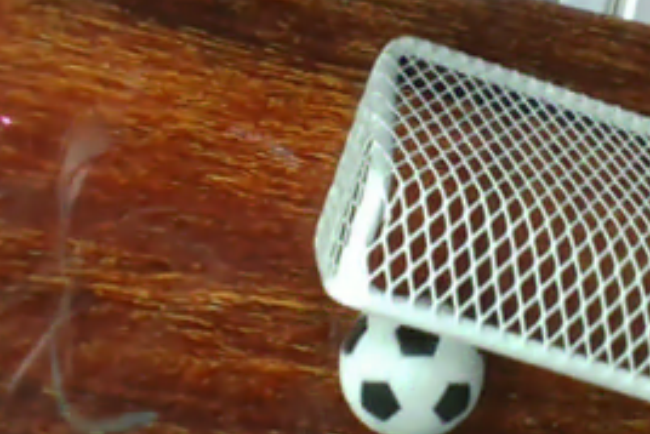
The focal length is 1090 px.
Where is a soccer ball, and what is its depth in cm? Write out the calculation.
Location: (411, 374)
Opposite edges: (340, 363), (474, 405)
Apparent span = sqrt((474 - 340)**2 + (405 - 363)**2) = 140 px
Actual span ~ 3.3 cm
Distance = focal length * actual span / apparent span = 1090 * 3.3 / 140 = 25.7 cm
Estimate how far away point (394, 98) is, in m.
0.27
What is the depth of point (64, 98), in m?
0.27
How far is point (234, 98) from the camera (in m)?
0.28
